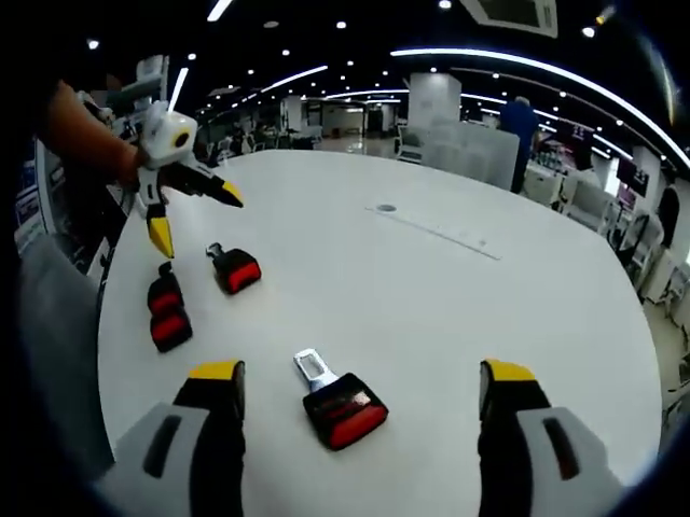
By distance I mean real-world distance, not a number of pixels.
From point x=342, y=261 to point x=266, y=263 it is 0.11 m.
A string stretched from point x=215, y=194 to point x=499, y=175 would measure 0.99 m.
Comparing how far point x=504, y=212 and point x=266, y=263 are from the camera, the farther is point x=504, y=212.
